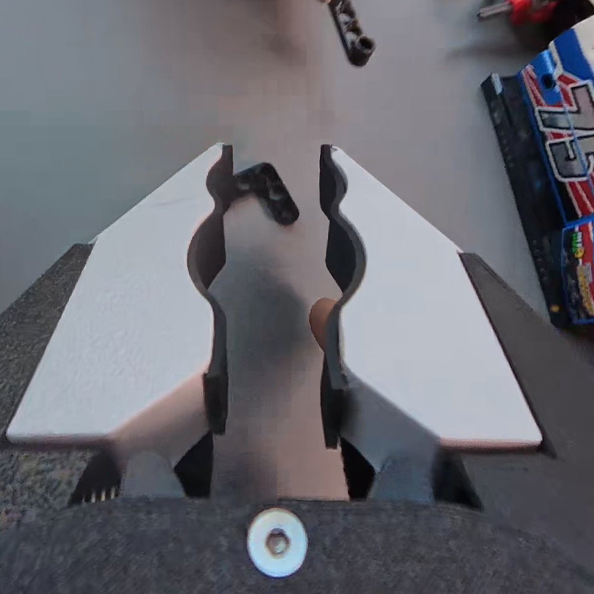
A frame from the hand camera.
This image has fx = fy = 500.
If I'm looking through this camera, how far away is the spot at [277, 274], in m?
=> I'd estimate 0.164m.
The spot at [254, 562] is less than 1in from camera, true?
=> No
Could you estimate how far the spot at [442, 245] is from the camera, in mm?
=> The depth is 96mm.
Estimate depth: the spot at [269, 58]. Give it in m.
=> Roughly 0.172m from the viewpoint.
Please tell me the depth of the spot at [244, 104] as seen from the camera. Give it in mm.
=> That's 168mm.
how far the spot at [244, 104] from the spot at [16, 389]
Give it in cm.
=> ~12.9cm
